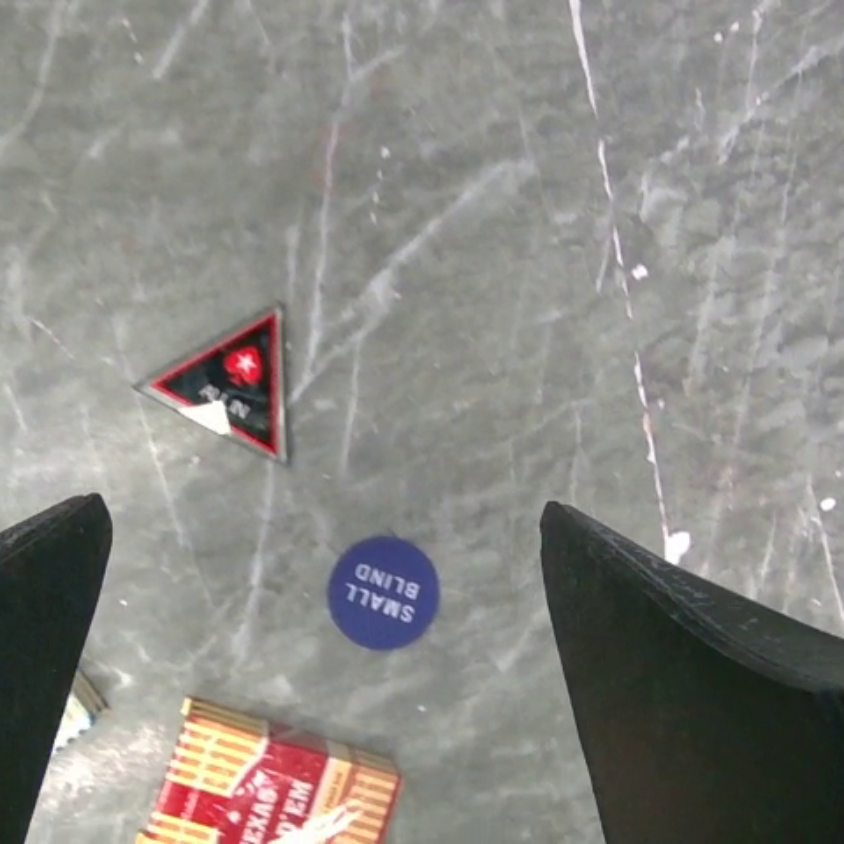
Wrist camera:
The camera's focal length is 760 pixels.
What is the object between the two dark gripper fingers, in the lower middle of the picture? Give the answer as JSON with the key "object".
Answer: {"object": "round blue small blind button"}
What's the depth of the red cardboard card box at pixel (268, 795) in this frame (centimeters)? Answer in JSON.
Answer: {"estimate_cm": 29.5}
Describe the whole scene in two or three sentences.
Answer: A grey, marble-like surface with white veins holds a black triangular piece with a red border, a round blue disc reading "SMALL BLIND", and a red and yellow Texas Hold'em box at the bottom. Two dark gripper fingers come in from the left and right, and part of another object shows beside the left one.
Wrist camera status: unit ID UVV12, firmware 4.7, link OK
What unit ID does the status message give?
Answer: UVV12
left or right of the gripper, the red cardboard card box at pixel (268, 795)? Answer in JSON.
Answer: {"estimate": "left"}
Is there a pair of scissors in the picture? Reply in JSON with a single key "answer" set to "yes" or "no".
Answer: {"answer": "no"}
